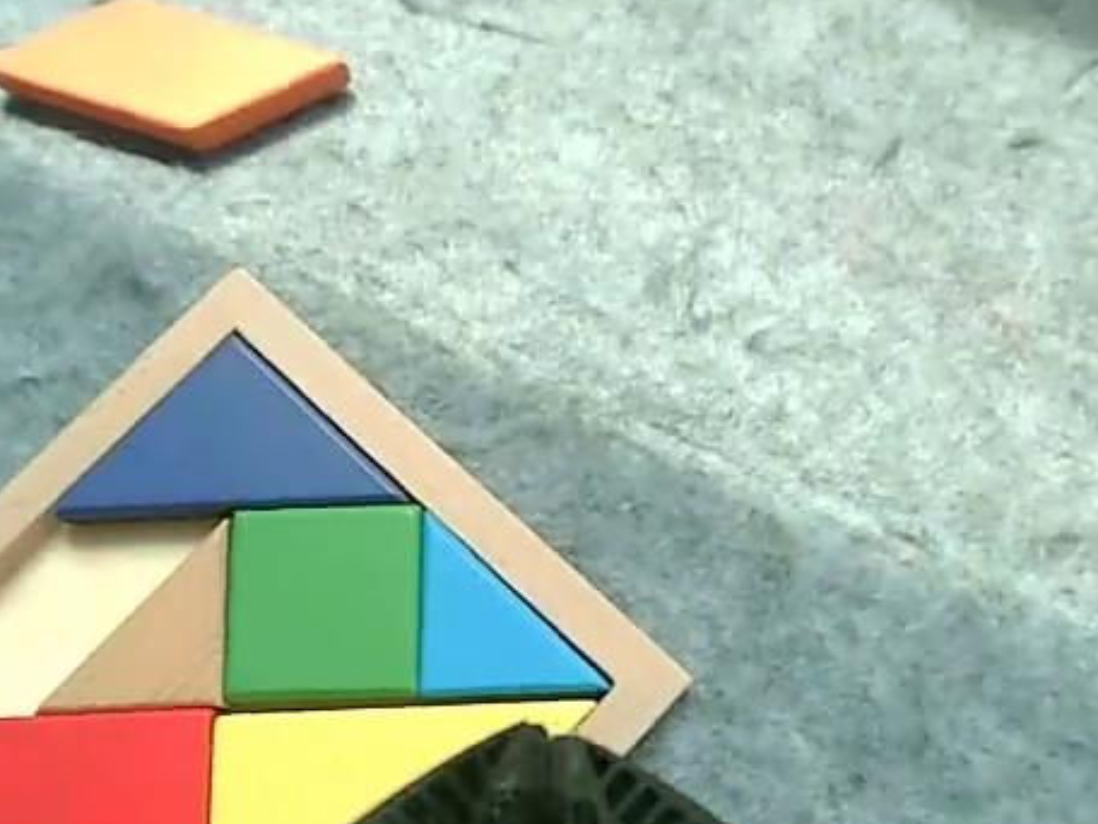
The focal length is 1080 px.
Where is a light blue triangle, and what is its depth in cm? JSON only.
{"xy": [487, 646], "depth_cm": 19.5}
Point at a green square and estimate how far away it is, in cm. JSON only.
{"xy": [321, 577], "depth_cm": 19.8}
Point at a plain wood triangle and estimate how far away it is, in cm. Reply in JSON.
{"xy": [160, 661], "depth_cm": 19.8}
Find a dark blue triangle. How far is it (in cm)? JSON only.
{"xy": [229, 442], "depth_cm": 20.5}
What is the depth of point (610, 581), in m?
0.21
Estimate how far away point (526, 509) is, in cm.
21.0
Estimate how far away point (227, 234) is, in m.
0.22
